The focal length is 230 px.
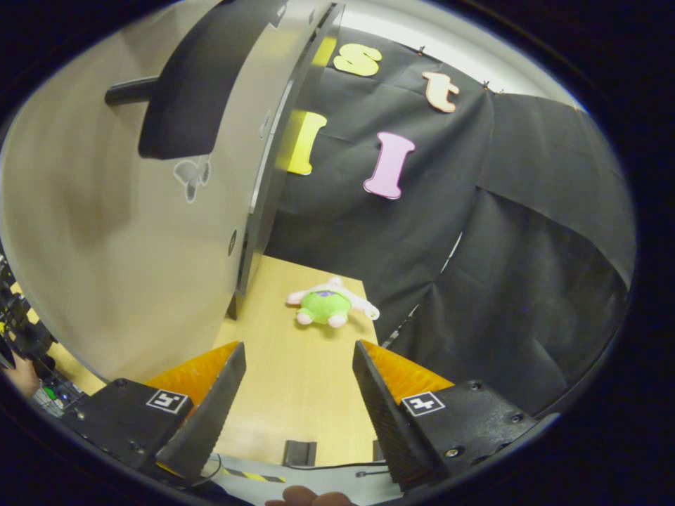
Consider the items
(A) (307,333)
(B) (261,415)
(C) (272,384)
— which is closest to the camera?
(B) (261,415)

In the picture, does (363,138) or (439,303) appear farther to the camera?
(439,303)

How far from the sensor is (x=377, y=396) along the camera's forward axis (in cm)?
8.5

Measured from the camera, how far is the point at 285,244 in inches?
28.17

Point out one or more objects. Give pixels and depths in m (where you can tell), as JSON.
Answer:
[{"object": "dark handle", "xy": [185, 91]}, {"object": "open door", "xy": [129, 232]}, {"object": "black cloth wall", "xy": [481, 246], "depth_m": 0.669}]

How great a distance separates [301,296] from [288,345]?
134 mm

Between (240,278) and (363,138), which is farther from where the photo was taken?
(363,138)

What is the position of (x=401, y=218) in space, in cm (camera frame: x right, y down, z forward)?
(21.3, -12.5, 71.3)

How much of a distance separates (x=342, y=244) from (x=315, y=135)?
1.286ft

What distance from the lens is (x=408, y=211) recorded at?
2.314ft

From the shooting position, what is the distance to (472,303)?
66.4cm

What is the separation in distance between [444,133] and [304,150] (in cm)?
48.8

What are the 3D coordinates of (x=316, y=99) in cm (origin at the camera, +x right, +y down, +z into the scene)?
(-3.6, -53.7, 54.4)

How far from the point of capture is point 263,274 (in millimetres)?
598

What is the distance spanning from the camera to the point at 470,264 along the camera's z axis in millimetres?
701

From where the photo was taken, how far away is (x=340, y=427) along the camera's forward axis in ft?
0.931

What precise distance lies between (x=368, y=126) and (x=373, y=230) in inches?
15.05

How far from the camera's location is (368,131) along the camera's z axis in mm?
602
